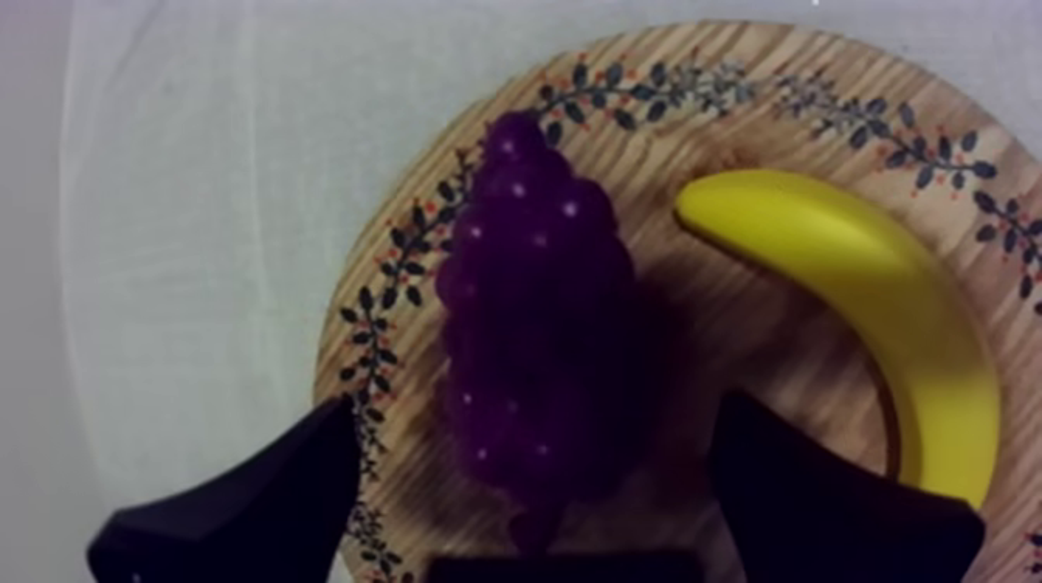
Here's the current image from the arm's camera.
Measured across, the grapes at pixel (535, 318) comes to 56 millimeters.
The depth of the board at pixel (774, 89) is 170 millimeters.
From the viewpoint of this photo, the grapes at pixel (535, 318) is 164 millimeters away.
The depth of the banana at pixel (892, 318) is 142 millimeters.
